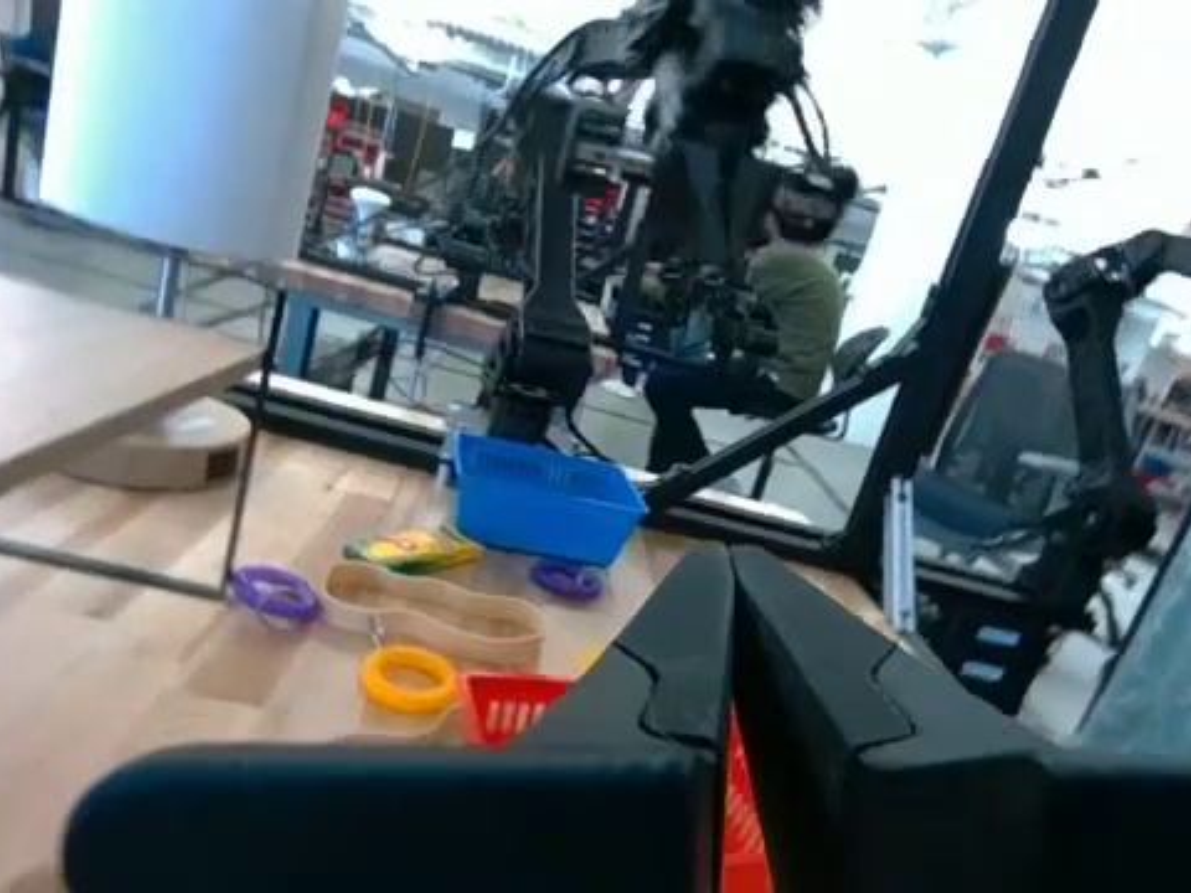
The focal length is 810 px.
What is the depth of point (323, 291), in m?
1.55
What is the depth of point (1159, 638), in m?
2.07
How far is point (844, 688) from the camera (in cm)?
6.8
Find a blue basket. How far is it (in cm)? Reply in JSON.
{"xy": [547, 497], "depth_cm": 61.5}
